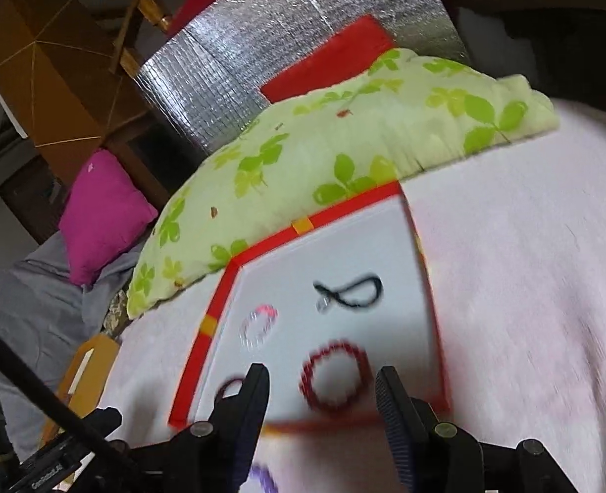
Q: what is distance of the surface at x=177, y=401 to the camera
Answer in cm. Tell me briefly.
A: Maybe 27.6 cm.
Q: What's the spatial distance between the surface at x=549, y=241 and the surface at x=277, y=304 (cm)? Tell me briefly.
A: Straight line: 29.3 cm.
Q: From the camera's point of view, is the surface at x=260, y=311 or the surface at x=549, y=241 farther away? Tell me briefly.
A: Looks like the surface at x=260, y=311.
